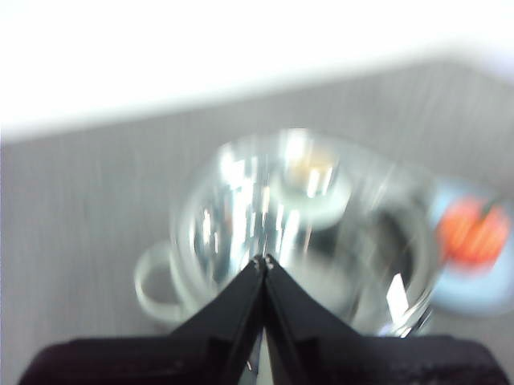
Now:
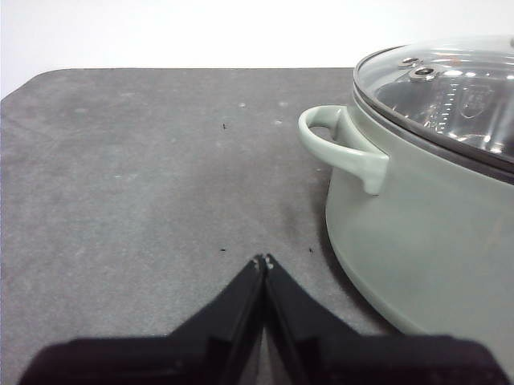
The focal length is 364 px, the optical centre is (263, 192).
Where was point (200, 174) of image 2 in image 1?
[72, 287]
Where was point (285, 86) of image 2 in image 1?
[140, 153]
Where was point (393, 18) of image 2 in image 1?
[224, 72]
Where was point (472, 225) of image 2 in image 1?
hidden
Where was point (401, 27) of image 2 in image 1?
[232, 79]
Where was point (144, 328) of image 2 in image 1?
out of view
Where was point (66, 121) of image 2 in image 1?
out of view
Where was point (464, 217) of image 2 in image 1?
hidden
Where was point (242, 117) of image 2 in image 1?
[103, 204]
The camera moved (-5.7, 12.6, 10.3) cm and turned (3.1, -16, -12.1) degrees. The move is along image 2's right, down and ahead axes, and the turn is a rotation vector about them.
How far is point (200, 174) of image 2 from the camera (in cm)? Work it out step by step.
Same point in image 1: (72, 287)
Lens distortion: small
Corrected for the turn = (72, 287) rotated by (-3.1, 16, 12.1) degrees = (170, 269)
Disparity in y = 269 - 174 = 95 px
Pixels from centre = 269 - 192 = 77 px
Depth = (focal length × move down - pixels from centre × move ahead) / disparity = (364 × 12.6 - 77 × 10.3) / 95 = (4586.4 - 793.1) / 95 = 3793.3 / 95 = 39.9 cm
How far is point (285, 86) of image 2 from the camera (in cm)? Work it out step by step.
Same point in image 1: (140, 153)
Lens distortion: small
Corrected for the turn = (140, 153) rotated by (-3.1, 16, 12.1) degrees = (254, 161)
Disparity in y = 161 - 86 = 75 px
Pixels from centre = 161 - 192 = -31 px
Depth = (focal length × move down - pixels from centre × move ahead) / disparity = (364 × 12.6 - (-31) × 10.3) / 75 = (4586.4 - (-319.3)) / 75 = 4905.7 / 75 = 65.4 cm
